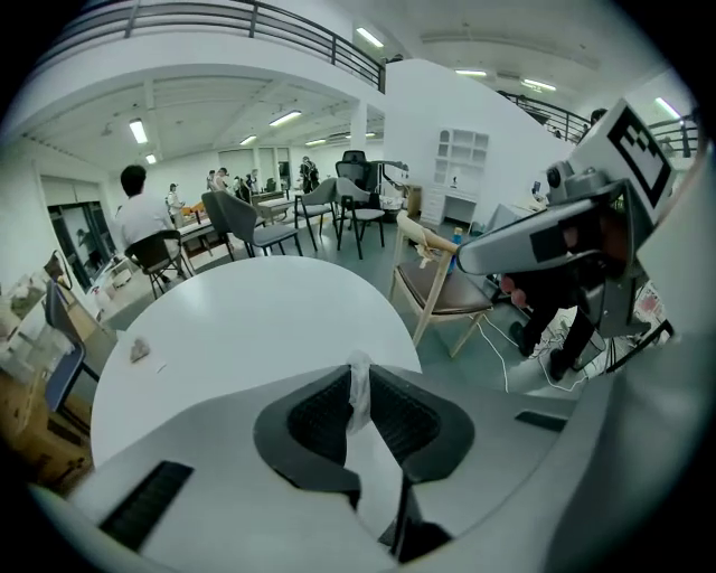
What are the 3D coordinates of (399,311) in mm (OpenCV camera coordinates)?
(303, 222, 1209)

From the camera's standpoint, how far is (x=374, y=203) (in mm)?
2021

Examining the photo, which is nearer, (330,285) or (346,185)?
(330,285)

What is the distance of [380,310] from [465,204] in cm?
388.5

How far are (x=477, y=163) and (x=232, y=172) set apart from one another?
22.994ft

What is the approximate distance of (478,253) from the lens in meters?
0.114

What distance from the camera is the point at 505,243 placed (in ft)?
0.313

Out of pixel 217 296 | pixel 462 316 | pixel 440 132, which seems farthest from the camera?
pixel 440 132

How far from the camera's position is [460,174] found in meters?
2.769

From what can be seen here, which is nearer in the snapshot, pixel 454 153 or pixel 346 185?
pixel 346 185

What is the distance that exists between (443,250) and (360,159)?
2357 mm

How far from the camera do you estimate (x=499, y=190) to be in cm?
243.0

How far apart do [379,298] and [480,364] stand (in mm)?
1025

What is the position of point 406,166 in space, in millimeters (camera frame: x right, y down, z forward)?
(1044, -2512, 3188)

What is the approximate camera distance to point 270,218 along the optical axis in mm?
2378

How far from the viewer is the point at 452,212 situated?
10.651ft

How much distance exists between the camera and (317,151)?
4394mm
